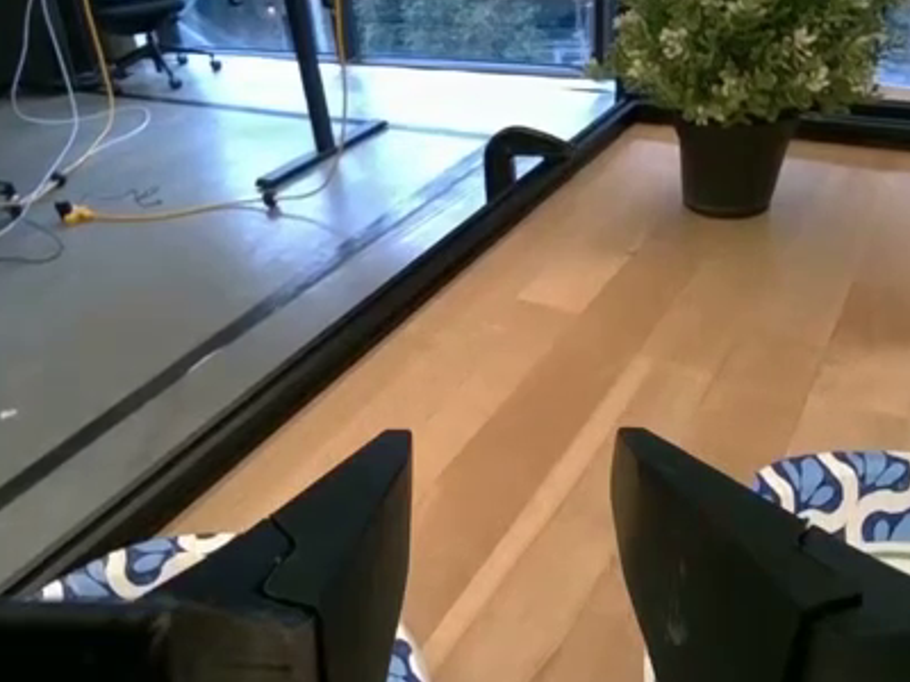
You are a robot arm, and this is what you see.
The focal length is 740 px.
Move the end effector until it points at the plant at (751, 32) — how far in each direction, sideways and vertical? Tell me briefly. Approximately 0.176 m right and 0.076 m up.
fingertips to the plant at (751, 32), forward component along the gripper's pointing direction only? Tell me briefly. About 0.397 m, forward only.
